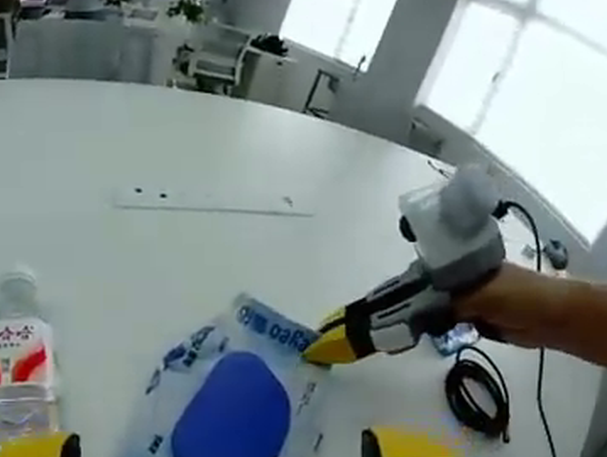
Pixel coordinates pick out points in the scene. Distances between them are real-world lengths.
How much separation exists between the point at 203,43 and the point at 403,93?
1747 mm

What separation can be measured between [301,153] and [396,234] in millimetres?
287

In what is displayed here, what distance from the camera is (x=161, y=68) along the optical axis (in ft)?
8.88

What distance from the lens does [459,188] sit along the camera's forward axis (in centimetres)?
22.1

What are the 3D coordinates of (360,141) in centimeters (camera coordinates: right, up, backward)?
(20.2, 29.5, -117.7)

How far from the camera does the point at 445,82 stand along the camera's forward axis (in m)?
2.55

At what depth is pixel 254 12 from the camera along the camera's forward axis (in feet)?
15.05

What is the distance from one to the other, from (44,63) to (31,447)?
41.00 inches

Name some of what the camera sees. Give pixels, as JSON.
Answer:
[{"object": "water bottle", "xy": [17, 363]}]

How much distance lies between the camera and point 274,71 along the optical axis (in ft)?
10.48

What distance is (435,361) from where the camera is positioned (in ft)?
1.28

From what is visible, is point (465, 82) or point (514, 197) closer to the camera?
point (514, 197)

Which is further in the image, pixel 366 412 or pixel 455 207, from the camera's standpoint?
pixel 366 412

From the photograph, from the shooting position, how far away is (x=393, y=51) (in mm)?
2851

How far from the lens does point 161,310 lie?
0.28m

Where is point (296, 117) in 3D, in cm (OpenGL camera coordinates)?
(-1.0, 34.6, -108.0)

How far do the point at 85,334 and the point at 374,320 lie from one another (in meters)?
0.23

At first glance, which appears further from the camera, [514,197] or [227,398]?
[514,197]
